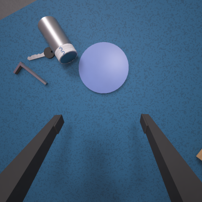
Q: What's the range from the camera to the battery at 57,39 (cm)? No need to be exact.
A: 16
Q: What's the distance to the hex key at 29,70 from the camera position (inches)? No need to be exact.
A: 8
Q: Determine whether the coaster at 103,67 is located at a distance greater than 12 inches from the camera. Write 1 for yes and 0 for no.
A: 0
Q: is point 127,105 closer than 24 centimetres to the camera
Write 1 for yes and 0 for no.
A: 1
